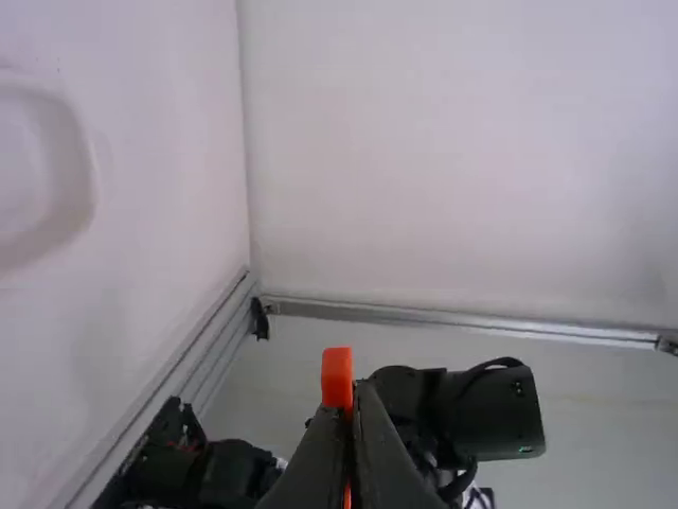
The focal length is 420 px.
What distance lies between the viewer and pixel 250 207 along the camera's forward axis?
940 mm

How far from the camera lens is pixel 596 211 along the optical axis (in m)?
0.848

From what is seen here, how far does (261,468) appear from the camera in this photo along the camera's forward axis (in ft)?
1.527

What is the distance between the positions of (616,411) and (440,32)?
890mm

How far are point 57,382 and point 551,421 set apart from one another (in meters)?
0.949

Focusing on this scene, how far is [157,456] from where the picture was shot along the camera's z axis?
48.6 centimetres

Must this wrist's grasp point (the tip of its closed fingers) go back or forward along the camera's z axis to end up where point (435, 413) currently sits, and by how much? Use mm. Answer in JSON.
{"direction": "forward", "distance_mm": 188}

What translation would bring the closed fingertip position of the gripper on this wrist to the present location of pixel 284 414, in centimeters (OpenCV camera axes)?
(-16.8, 37.3, 98.7)

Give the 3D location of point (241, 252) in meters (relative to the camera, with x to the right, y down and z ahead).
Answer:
(-0.238, -0.013, 0.920)

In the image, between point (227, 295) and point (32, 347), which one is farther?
point (227, 295)

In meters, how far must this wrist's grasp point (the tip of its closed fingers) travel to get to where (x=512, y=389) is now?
0.209

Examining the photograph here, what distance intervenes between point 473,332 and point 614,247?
1.146 ft

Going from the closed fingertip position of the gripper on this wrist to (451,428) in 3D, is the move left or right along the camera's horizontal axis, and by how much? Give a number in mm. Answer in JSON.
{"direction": "right", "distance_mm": 68}

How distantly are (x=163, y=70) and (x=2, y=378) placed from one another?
1.360 feet

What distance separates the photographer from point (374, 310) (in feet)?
3.178

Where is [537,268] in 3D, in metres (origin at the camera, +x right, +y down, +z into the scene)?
(0.420, 0.022, 0.913)

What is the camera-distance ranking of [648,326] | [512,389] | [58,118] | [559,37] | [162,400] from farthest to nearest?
1. [648,326]
2. [559,37]
3. [162,400]
4. [58,118]
5. [512,389]

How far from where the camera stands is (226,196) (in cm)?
81.1

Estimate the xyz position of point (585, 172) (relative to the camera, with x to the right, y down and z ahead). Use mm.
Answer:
(474, -173, 820)

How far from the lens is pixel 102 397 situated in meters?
0.481

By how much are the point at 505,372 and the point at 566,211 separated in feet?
2.295

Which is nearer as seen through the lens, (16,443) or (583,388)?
(16,443)

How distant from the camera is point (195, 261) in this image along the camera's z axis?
27.63 inches

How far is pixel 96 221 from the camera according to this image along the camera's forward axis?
1.483ft

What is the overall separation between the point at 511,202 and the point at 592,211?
0.167 m

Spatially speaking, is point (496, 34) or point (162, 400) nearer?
point (162, 400)

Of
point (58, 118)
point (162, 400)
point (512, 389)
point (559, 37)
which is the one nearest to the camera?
point (512, 389)
